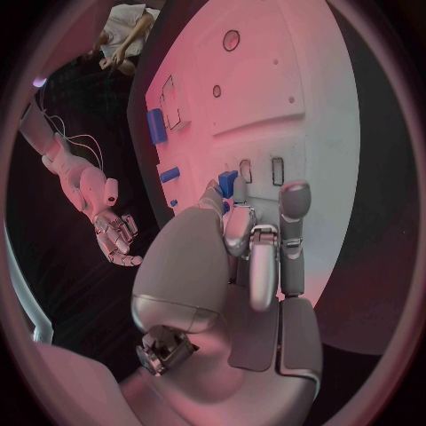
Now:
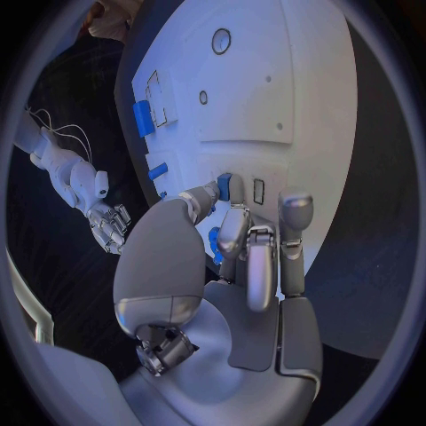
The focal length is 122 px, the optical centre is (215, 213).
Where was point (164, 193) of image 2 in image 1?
[175, 201]
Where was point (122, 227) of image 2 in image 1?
[127, 237]
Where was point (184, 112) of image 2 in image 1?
[197, 111]
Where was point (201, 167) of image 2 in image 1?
[214, 162]
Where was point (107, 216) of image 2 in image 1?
[114, 225]
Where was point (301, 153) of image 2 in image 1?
[315, 122]
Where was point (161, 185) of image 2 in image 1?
[171, 193]
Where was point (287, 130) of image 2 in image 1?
[299, 102]
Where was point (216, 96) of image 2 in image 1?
[229, 87]
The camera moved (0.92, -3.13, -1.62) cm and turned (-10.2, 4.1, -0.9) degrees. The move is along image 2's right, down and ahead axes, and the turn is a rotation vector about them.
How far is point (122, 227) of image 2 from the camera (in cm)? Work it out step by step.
Same point in image 1: (127, 237)
Lens distortion: too large to triangulate
Depth ≈ 25.8 cm
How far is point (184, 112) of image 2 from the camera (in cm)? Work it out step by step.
Same point in image 1: (197, 111)
Lens distortion: too large to triangulate
Depth ≈ 14.2 cm
